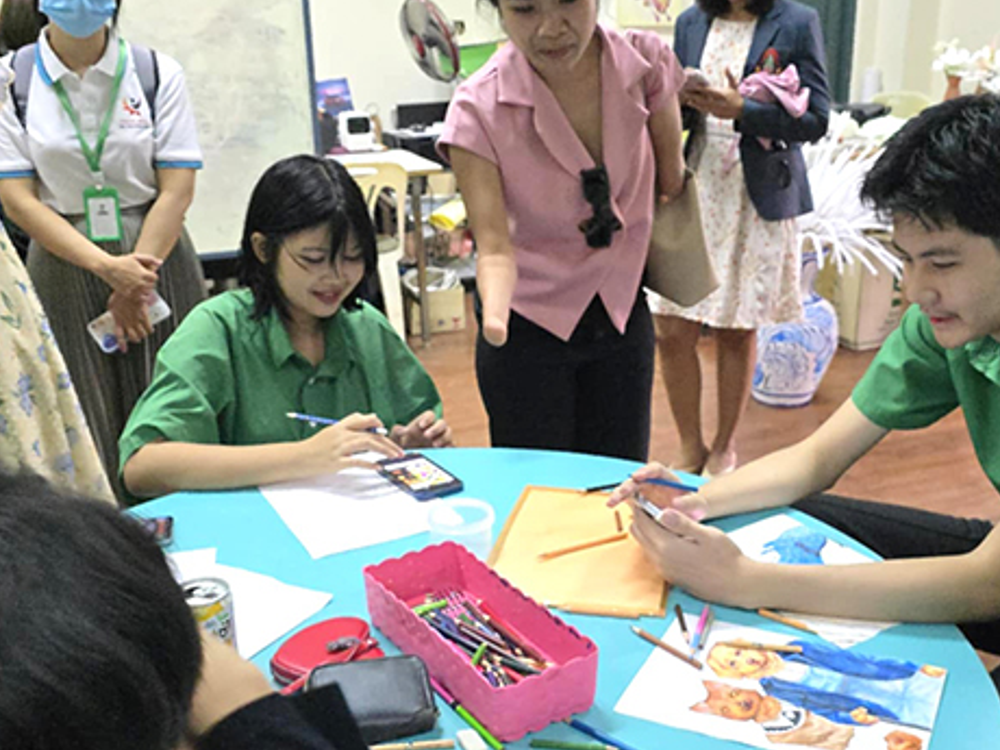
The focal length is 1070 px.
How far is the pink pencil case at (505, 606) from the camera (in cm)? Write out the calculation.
Endpoints: (387, 558), (572, 718)
Real size ≈ 25.3 cm
Size in pixels = √((572 − 387)² + (718 − 558)²) = 245 px
Distance = focal length × real size / size in pixels = 1070 × 25.3 / 245 = 110.5 cm
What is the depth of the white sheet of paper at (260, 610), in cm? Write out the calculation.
Endpoints: (172, 552), (256, 656)
Real size ≈ 15.6 cm
Size in pixels = √((256 − 172)² + (656 − 552)²) = 134 px
Distance = focal length × real size / size in pixels = 1070 × 15.6 / 134 = 124.6 cm
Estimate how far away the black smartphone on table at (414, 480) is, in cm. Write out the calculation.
Endpoints: (376, 463), (463, 487)
Real size ≈ 13.3 cm
Size in pixels = √((463 − 376)² + (487 − 463)²) = 90 px
Distance = focal length × real size / size in pixels = 1070 × 13.3 / 90 = 158.1 cm
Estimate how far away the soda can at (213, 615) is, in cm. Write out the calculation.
Endpoints: (204, 577), (227, 644)
Real size ≈ 7.6 cm
Size in pixels = √((227 − 204)² + (644 − 577)²) = 71 px
Distance = focal length × real size / size in pixels = 1070 × 7.6 / 71 = 114.5 cm
